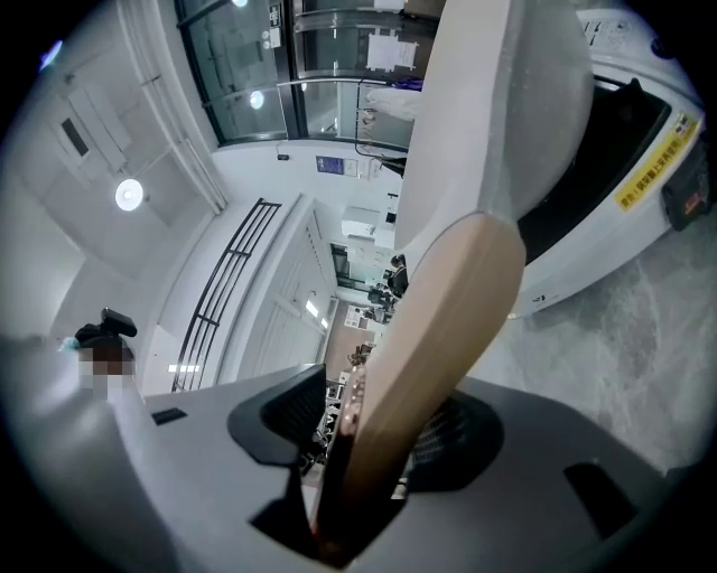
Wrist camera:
closer: pixel <291, 212> or pixel <410, 132>: Pixel <410, 132>
z offset pixel <280, 227> from pixel <211, 358>: 0.83 metres
pixel <356, 222> depth (from camera): 2.96 metres
camera-to-pixel <216, 257> distance: 2.63 metres
pixel <388, 148> z distance from camera: 2.13 metres
